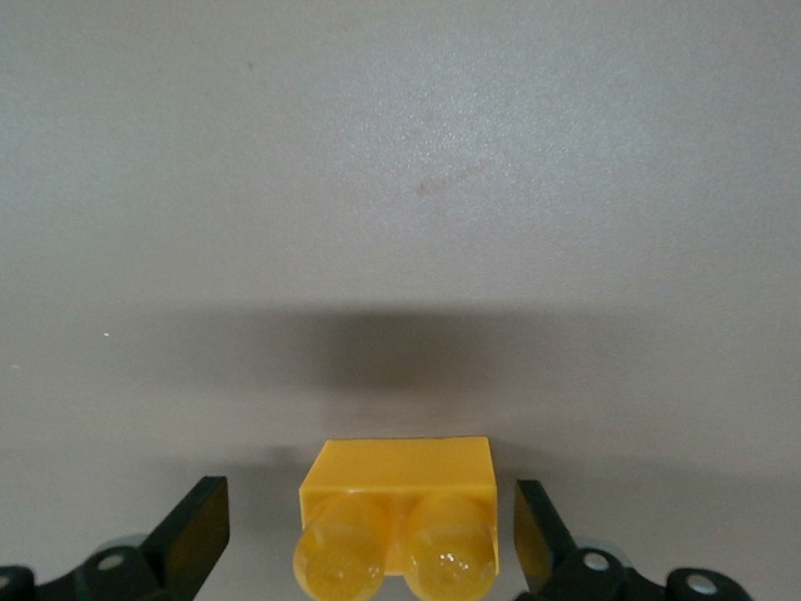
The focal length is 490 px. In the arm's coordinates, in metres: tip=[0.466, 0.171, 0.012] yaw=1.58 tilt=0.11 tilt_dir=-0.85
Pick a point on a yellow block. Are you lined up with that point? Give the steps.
Yellow block: pixel (401, 513)
Spot straight below the gripper: (373, 489)
Error right in the picture ≈ 0.011 m
Error up in the picture ≈ 0.001 m
Picture right, in the arm's axes = (cos(yaw), sin(yaw)) = (cos(1.58), sin(1.58)) = (-0.009, 1.000)
Picture up, in the arm's axes = (-sin(yaw), cos(yaw)) = (-1.000, -0.009)
Move = error right × picture right + error up × picture up = 0.011 × (-0.009, 1.000) + 0.001 × (-1.000, -0.009) = (-0.001, 0.011) m
Goal = tip + move = (0.466, 0.171) + (-0.001, 0.011) = (0.465, 0.182) m
Distance to move = √((-0.001)² + 0.011²) = 0.011 m
Lined up (within 0.02 m)? 0.011 < 0.02, so yes
